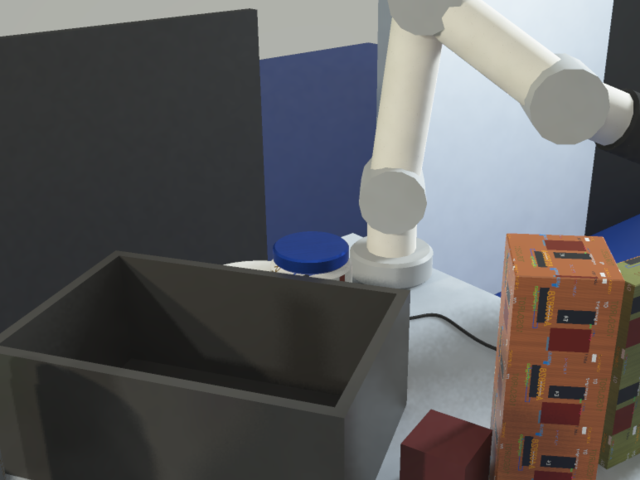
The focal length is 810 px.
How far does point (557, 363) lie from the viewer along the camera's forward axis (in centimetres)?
56.3

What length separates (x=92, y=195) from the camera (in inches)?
44.62

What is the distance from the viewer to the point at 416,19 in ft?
2.842

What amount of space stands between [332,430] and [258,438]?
58 millimetres

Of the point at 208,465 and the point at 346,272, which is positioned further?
the point at 346,272

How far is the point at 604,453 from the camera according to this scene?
0.675m

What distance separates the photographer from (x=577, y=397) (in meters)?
0.571

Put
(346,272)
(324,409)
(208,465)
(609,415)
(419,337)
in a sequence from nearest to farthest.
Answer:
(324,409)
(208,465)
(609,415)
(346,272)
(419,337)

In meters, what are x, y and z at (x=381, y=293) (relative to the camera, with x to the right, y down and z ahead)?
(0.055, 0.047, 0.721)

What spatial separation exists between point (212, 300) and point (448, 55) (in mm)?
1423

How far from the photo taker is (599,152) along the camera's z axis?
277.6cm

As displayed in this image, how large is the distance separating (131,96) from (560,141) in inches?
23.41

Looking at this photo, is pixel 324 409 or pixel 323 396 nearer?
pixel 324 409

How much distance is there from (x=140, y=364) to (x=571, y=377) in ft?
1.476

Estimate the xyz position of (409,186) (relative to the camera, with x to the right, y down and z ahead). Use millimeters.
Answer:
(103, -62, 941)

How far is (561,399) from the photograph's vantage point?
0.573 meters

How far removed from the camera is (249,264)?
3.372 ft
